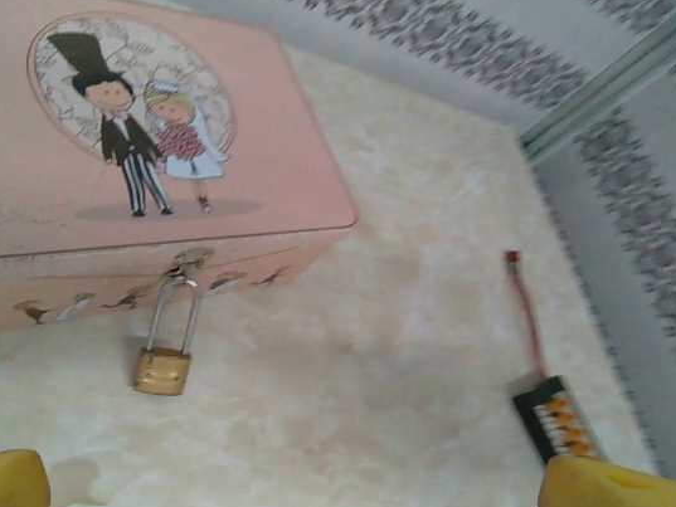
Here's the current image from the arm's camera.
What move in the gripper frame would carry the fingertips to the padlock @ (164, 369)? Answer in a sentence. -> You'd move 7.6 cm left, 9.3 cm down and 17.3 cm forward.
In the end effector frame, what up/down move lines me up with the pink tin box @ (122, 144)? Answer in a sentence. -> Move 3.1 cm up.
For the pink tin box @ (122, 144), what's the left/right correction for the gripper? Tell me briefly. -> Looks like 9.1 cm left.
